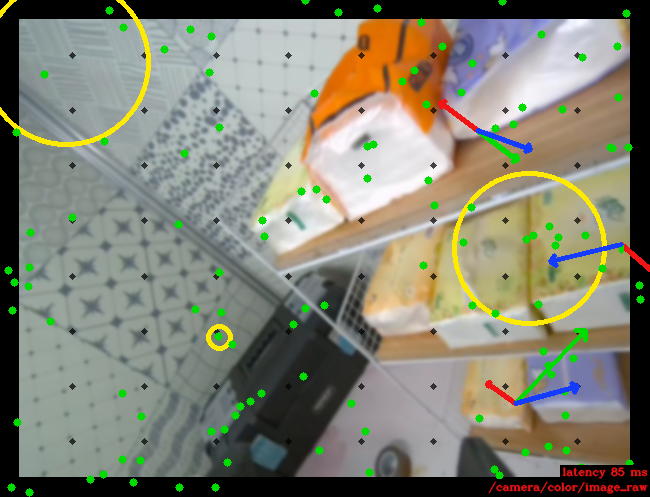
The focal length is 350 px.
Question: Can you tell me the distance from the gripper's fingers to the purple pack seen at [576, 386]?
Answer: 17.1 inches

